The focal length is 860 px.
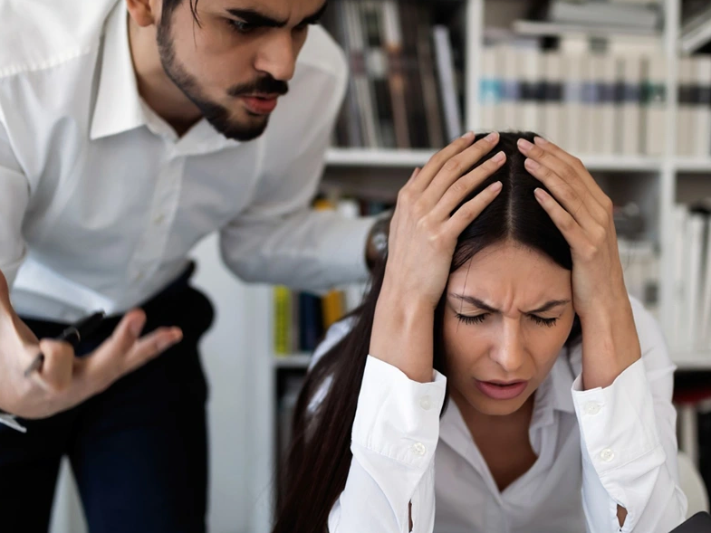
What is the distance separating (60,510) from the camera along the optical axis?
2281 mm

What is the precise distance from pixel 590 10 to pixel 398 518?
5.44 feet

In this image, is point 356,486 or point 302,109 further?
point 302,109

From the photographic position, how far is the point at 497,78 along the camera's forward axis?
2.12 metres

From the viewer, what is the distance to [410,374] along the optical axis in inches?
36.2

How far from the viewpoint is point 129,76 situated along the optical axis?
118 centimetres

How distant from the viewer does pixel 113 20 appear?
1.22 meters

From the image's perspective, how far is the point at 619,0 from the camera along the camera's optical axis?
84.4 inches

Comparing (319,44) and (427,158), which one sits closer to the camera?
(319,44)

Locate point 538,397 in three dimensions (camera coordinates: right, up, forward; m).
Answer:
(0.24, -0.17, 1.13)

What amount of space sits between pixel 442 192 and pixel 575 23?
1.37 m

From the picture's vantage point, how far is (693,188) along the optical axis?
253 centimetres

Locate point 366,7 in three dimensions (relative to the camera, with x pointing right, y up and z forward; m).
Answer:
(0.03, 0.64, 2.12)

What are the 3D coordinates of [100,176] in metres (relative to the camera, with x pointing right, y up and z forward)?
(-0.37, 0.13, 1.24)

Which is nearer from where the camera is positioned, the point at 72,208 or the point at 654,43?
the point at 72,208

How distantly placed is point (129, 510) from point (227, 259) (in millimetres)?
476

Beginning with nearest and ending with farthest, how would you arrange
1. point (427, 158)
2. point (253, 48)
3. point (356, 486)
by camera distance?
point (356, 486) → point (253, 48) → point (427, 158)

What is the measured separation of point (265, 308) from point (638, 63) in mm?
1113

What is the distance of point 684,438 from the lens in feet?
7.34

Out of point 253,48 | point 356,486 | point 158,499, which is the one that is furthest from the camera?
point 158,499

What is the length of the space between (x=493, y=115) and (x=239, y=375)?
3.27ft

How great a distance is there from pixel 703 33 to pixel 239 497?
1.76 m

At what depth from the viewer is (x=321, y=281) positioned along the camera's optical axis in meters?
1.48
